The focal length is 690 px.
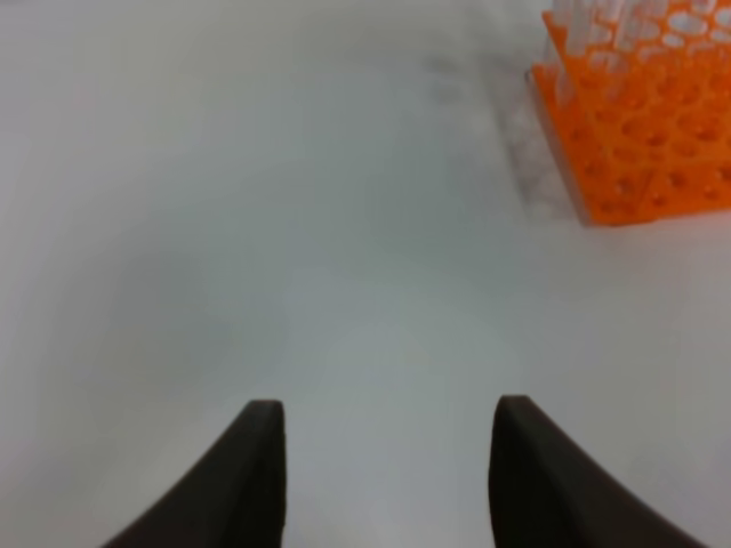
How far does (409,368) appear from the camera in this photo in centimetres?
36.9

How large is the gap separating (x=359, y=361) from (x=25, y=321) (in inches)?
7.23

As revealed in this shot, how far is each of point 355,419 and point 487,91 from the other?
0.284 m

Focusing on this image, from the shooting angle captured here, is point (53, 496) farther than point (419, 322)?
No

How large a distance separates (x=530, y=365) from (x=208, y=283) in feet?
0.610

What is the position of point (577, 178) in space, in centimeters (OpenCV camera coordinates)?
(13.7, -5.8, 45.2)

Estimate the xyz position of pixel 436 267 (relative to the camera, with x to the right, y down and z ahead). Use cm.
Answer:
(4.2, -0.1, 41.2)

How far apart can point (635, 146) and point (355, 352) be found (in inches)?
8.12

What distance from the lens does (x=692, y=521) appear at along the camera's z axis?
32.2 centimetres

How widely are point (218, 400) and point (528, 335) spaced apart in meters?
0.169

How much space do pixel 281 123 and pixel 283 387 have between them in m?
0.211

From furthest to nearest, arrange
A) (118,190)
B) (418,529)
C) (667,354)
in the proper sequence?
(118,190), (667,354), (418,529)

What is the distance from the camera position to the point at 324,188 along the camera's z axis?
452mm

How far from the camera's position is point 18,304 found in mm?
391

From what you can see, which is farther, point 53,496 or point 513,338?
point 513,338

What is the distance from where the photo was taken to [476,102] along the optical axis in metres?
0.511

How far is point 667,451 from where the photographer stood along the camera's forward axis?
0.342 m

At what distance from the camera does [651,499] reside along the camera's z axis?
32.9 centimetres

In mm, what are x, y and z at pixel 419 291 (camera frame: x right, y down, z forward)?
(31, 13, 401)

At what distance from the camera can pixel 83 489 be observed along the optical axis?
326 mm

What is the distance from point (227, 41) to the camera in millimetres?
553

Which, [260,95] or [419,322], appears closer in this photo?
[419,322]

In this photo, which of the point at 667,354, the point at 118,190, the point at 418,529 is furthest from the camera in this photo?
the point at 118,190
